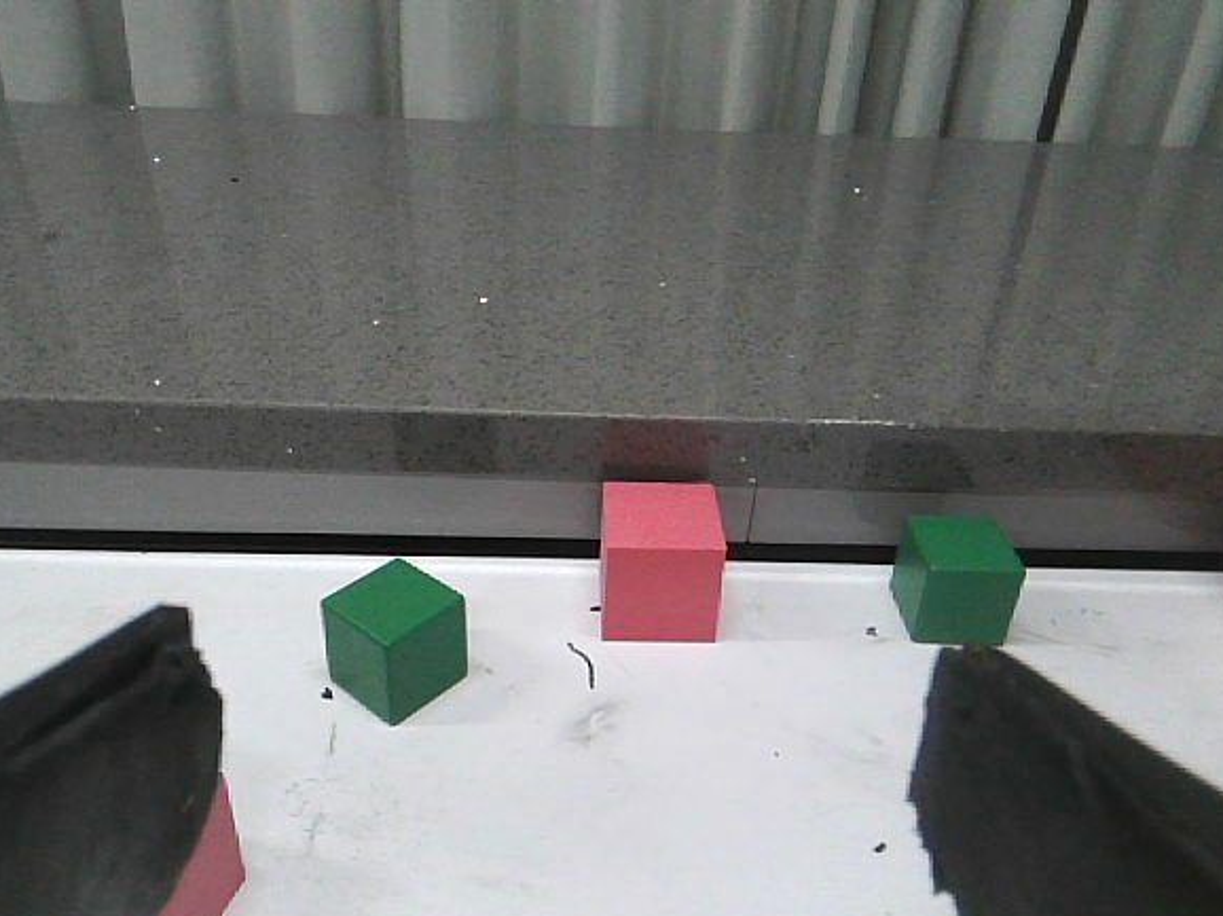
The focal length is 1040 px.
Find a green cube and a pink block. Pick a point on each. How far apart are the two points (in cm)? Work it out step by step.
Green cube: at (394, 629), depth ≈ 46.0 cm
Pink block: at (663, 544), depth ≈ 50.1 cm
Offset in the image plane ≈ 12.7 cm
Depth offset = 50.1 - 46.0 = 4.1 cm
Total distance = sqrt(offset in the image plane^2 + depth offset^2) = sqrt(12.7^2 + 4.1^2) = 13.3 cm
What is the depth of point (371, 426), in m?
0.546
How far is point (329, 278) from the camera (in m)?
0.687
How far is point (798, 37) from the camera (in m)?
1.052
